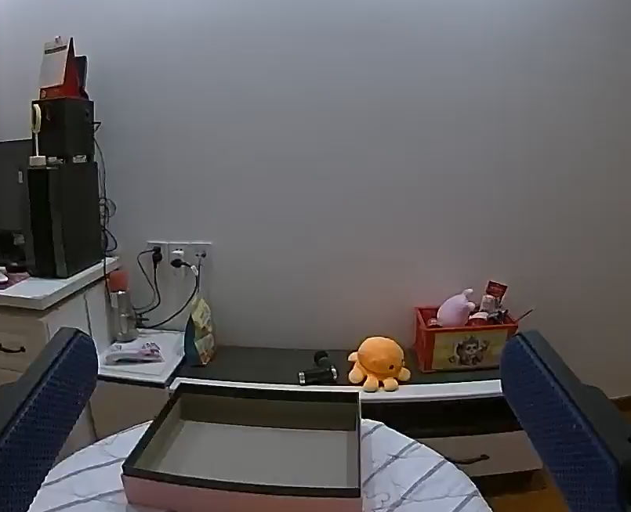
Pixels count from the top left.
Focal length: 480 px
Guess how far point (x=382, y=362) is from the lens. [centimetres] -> 141.3 centimetres
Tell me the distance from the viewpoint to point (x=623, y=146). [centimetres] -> 152.2 centimetres
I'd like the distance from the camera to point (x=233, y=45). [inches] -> 59.7 inches
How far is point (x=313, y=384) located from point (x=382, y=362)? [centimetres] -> 21.5 centimetres
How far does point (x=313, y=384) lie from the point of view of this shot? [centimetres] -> 142.6 centimetres
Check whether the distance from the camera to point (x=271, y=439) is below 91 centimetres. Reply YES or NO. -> YES
